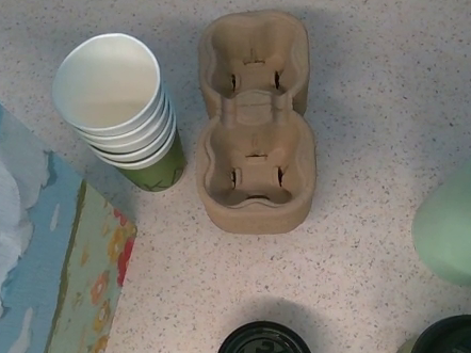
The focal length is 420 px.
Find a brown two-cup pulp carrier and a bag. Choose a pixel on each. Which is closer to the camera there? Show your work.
Brown two-cup pulp carrier: at (256, 166), depth: about 41.0 cm
Bag: at (10, 294), depth: about 25.8 cm
Depths: 25.8 < 41.0
Closer: bag
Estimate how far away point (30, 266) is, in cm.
27.4
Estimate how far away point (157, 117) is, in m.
0.336
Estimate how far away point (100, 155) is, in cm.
37.8
